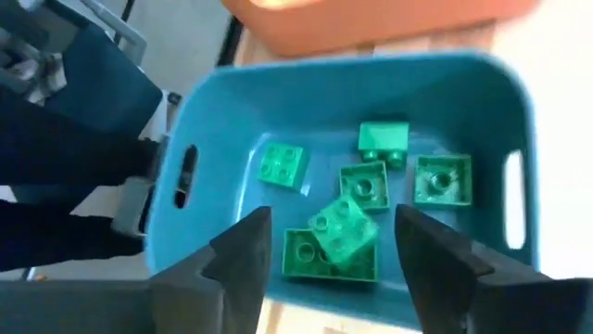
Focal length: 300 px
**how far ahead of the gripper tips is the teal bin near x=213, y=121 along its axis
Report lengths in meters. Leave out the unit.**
0.126

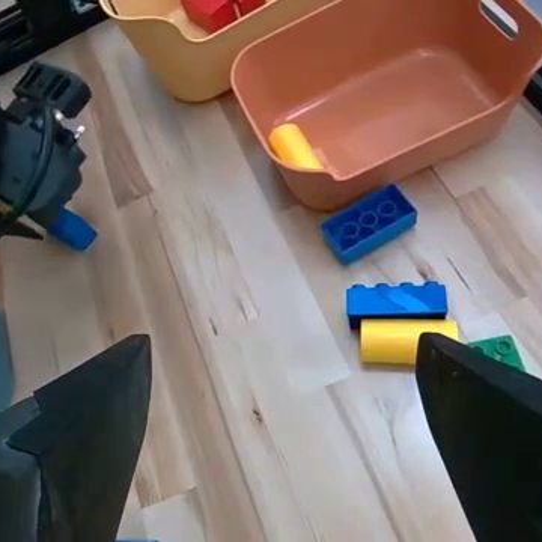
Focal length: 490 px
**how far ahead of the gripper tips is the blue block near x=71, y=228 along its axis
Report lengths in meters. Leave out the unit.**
0.327

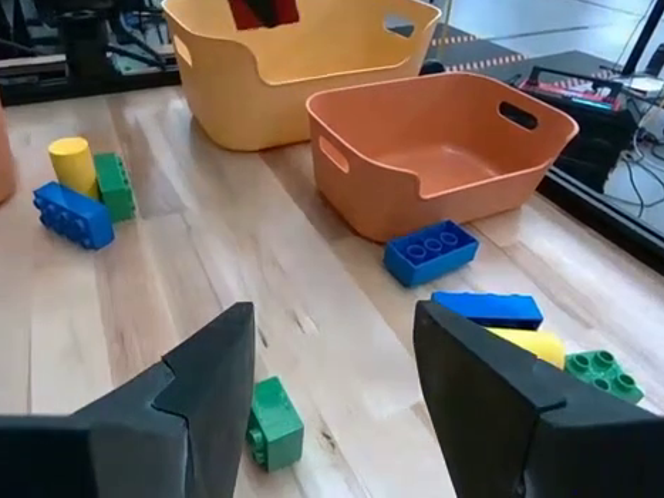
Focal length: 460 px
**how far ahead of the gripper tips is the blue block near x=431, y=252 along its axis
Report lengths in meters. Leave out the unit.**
0.218

